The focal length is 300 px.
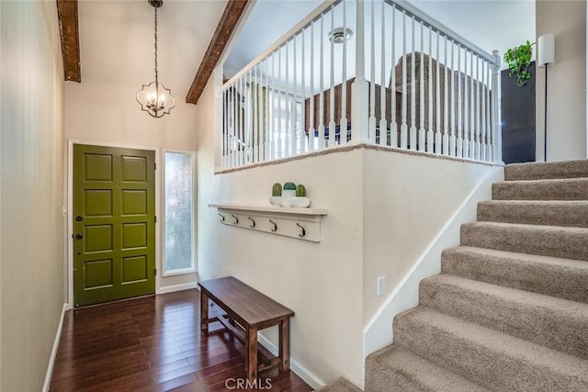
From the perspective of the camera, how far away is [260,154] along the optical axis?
289 centimetres

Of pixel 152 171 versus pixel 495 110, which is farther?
pixel 152 171

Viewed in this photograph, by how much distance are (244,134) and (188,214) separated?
1.82 metres

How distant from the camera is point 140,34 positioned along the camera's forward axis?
344 cm

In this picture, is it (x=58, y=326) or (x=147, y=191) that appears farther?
(x=147, y=191)

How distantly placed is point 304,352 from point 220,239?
188 centimetres

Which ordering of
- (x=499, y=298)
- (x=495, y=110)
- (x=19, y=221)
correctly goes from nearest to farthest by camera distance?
(x=19, y=221)
(x=499, y=298)
(x=495, y=110)

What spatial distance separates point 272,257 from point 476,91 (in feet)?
7.78

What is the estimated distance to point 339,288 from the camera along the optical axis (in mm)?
1910

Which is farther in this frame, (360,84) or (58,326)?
(58,326)

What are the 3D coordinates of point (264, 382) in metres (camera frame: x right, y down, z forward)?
(-0.21, 1.34, 2.19)

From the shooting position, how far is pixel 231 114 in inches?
145

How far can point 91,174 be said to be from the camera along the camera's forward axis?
3.80 m

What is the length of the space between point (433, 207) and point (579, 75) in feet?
8.28

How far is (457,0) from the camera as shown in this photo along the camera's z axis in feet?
10.8

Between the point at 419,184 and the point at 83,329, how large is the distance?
3.49 metres

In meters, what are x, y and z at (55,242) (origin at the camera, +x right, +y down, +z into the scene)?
(-2.19, 0.43, 2.80)

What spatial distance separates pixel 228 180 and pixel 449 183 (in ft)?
7.57

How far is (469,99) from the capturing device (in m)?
2.78

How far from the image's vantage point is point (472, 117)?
2660 mm

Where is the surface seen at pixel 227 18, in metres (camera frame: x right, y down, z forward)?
(-0.73, -1.95, 3.35)

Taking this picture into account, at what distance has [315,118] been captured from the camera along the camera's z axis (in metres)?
2.41

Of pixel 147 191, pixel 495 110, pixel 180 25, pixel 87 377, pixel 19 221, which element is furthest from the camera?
pixel 147 191
